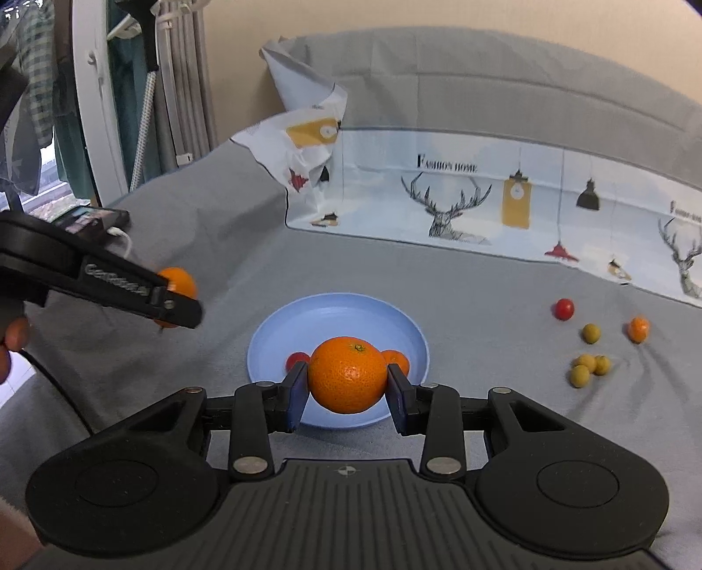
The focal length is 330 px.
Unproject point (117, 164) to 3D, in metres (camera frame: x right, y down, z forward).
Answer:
(-0.764, -0.426, 0.825)

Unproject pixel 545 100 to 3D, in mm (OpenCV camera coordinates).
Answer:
(393, -386, 485)

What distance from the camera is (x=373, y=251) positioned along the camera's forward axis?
55.8cm

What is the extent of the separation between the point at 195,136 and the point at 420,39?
73.1 centimetres

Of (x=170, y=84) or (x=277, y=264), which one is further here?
(x=170, y=84)

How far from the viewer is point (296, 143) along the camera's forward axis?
61.8 centimetres

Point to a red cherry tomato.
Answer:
(296, 358)

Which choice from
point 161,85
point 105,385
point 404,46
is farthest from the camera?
point 161,85

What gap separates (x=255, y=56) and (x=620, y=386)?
1149 mm

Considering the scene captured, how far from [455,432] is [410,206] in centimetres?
64.4

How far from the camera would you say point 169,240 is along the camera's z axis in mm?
362

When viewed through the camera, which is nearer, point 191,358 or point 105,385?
point 105,385

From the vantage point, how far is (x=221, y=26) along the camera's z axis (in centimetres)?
73.7

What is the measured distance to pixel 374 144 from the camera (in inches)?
25.44

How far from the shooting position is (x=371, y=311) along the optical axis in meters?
0.411

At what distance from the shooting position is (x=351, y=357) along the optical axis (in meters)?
0.126

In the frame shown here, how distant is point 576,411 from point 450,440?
1.067ft

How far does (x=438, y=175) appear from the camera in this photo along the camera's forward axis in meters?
0.633
